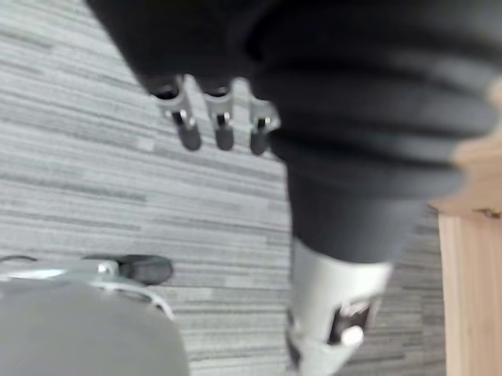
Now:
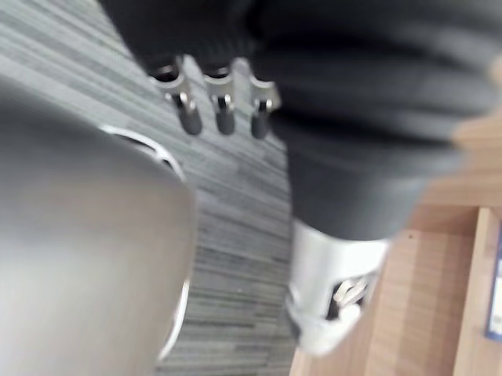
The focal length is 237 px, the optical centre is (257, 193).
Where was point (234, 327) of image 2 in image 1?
[385, 343]
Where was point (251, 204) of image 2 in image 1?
hidden
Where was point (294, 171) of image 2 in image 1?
on the gripper
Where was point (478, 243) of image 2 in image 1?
out of view
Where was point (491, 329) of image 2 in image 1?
out of view
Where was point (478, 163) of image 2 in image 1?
out of view
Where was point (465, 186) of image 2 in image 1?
out of view
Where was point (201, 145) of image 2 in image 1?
hidden
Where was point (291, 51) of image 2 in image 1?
on the gripper
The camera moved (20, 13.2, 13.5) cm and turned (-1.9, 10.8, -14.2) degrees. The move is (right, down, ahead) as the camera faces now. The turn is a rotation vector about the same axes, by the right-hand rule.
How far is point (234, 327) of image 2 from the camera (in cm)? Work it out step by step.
Match in image 1: (385, 343)
Lens distortion: small
With the camera's turn undone = (385, 343) rotated by (1.9, -10.8, 14.2) degrees = (295, 342)
Disparity in x = 295 - 234 = 61 px
Pixels from centre = 295 - 257 = 38 px
Depth = (focal length × move right - pixels from centre × move ahead) / disparity = (237 × 20 - 38 × 13.5) / 61 = (4740 - 513) / 61 = 4227 / 61 = 69.3 cm
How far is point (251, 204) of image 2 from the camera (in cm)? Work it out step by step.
Match in image 1: hidden, so can't triangulate
Depth ≈ 73.3 cm
